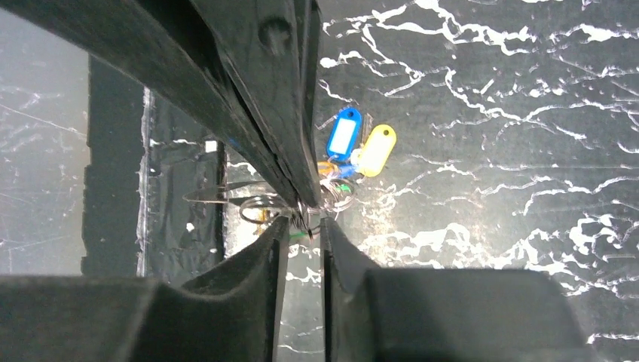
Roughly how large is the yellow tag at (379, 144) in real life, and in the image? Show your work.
Physical span ≈ 5.0 cm
Edges: (364, 175), (389, 126)
Apparent span = √((389 - 364)² + (175 - 126)²) = 55 px
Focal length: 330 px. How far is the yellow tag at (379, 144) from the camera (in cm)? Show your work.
Distance = focal length × physical span / apparent span = 330 × 5.0 / 55 = 30.0 cm
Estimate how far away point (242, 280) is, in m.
0.08
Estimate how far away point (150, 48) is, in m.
0.07
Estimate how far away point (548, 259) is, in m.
0.29
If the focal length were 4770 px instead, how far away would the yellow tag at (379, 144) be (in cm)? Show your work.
Distance = focal length × physical span / apparent span = 4770 × 5.0 / 55 = 433.6 cm
